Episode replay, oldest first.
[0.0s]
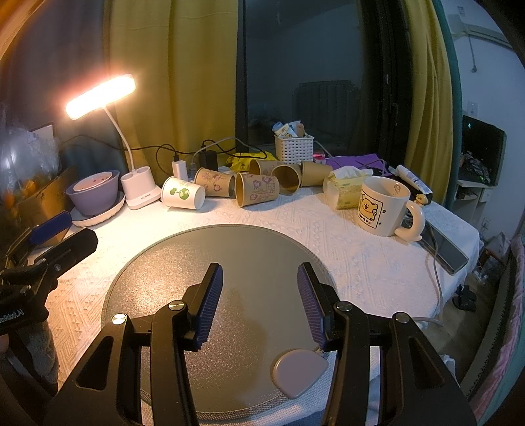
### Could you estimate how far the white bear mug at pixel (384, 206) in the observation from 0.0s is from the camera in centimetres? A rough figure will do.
30 centimetres

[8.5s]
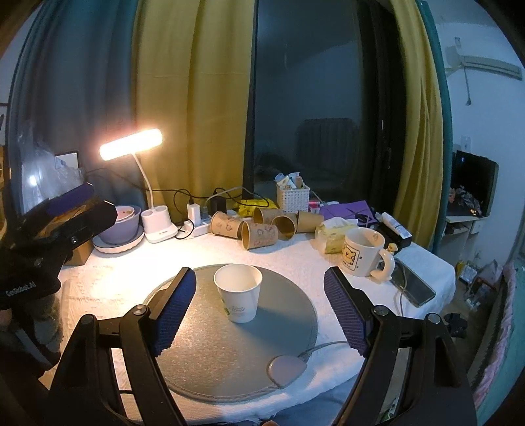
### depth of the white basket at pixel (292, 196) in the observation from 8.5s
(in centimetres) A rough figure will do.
66 centimetres

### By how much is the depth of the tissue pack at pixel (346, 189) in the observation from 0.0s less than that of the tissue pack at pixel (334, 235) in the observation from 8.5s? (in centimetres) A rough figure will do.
10 centimetres

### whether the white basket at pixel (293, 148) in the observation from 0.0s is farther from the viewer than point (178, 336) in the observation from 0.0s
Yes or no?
Yes

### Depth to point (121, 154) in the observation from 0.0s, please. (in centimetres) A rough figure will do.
44 centimetres

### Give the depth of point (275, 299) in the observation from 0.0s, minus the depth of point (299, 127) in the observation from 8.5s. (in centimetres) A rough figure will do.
-66 centimetres

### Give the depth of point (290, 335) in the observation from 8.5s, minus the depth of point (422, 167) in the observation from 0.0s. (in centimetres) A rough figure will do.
-51 centimetres

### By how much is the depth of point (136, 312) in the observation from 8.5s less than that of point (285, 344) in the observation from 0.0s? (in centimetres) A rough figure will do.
11 centimetres

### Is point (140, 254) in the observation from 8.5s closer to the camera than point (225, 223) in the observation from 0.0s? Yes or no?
No

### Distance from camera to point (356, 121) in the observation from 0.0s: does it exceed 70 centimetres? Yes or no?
Yes

